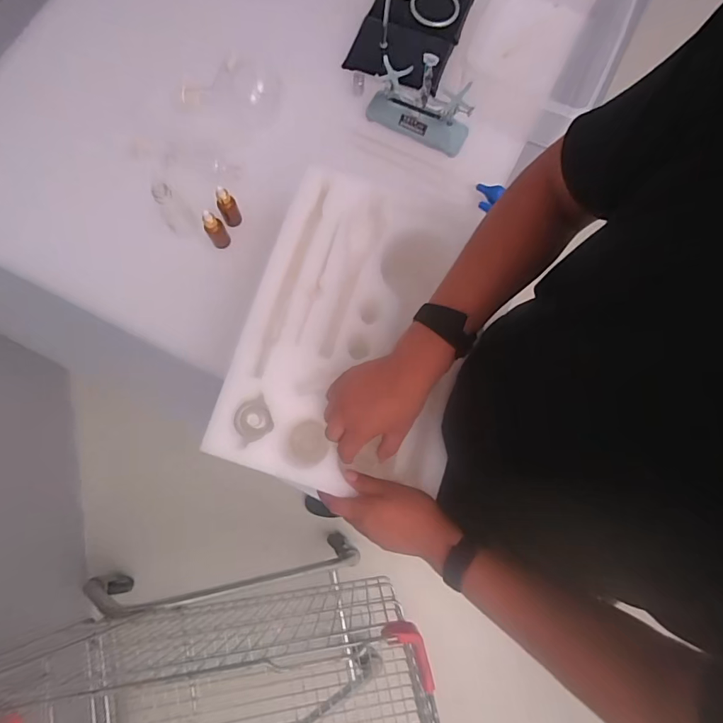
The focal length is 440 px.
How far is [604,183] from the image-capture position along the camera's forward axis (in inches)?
33.75

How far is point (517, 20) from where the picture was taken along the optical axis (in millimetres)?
884

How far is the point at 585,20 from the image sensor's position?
0.874 metres

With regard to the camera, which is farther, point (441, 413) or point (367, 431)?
point (441, 413)

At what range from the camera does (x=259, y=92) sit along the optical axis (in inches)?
30.01

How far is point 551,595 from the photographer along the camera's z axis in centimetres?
43.5

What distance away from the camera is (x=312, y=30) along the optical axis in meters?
1.320

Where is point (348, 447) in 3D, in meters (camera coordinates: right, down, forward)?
(-0.016, 0.104, 0.525)

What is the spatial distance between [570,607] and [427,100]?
0.797 meters

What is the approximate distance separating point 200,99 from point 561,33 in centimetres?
71.9

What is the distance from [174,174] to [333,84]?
0.349 meters

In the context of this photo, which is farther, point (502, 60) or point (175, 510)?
point (175, 510)

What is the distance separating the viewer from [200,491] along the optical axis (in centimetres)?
147.7

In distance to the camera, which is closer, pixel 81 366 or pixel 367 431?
pixel 367 431

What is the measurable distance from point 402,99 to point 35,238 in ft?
2.313

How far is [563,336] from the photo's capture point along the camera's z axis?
2.551 feet

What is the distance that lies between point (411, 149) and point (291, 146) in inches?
8.93

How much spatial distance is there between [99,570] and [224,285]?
1115 millimetres

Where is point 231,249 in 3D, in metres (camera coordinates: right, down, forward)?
(-0.238, -0.204, 0.798)

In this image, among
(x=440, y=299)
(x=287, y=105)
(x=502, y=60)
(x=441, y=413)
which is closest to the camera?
(x=440, y=299)

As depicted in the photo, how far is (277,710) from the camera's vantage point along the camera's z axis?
0.926m

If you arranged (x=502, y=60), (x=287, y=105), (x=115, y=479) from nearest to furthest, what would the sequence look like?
(x=287, y=105), (x=502, y=60), (x=115, y=479)

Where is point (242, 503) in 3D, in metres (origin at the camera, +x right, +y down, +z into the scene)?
(-0.410, 0.492, 1.497)
